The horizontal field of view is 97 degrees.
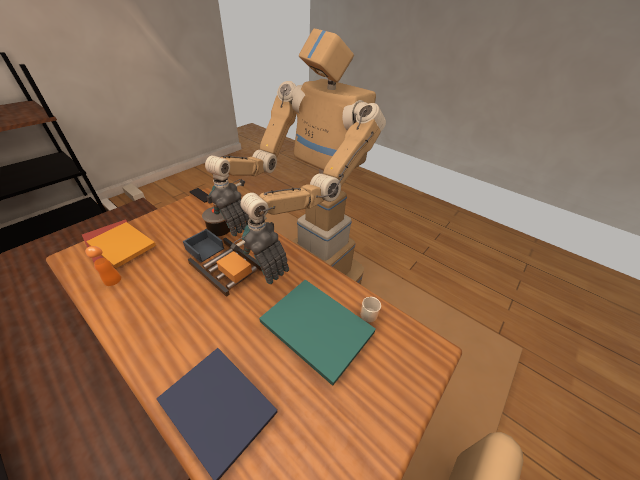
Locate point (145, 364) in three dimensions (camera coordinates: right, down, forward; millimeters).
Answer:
(-588, 420, 962)

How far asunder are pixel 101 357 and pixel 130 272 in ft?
1.480

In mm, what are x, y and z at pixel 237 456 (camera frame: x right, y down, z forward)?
(-224, 587, 773)

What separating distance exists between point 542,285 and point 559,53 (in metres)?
2.168

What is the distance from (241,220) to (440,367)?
0.976 m

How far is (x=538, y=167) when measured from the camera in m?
3.186

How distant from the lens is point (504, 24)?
9.181ft

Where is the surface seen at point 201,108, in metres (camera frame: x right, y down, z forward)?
(-1.399, -1.553, 3.369)

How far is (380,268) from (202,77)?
9.468 feet

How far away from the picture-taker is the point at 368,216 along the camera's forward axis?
295.7 cm

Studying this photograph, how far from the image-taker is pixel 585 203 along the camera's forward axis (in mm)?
3072

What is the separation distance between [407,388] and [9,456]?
1.463 m

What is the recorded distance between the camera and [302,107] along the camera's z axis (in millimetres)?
1371

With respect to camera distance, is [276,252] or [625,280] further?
[625,280]

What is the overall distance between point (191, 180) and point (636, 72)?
170.91 inches

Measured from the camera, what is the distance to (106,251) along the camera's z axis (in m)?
1.300

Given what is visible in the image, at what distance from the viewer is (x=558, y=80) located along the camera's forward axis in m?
2.746

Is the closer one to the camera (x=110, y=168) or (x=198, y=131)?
(x=110, y=168)

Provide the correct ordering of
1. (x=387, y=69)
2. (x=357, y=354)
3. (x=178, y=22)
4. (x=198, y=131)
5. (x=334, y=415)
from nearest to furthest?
(x=334, y=415) < (x=357, y=354) < (x=178, y=22) < (x=198, y=131) < (x=387, y=69)

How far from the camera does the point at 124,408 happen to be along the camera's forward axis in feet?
3.866

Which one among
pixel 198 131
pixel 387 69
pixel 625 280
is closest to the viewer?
pixel 625 280

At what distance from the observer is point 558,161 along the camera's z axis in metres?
3.046

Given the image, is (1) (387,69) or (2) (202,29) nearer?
(2) (202,29)
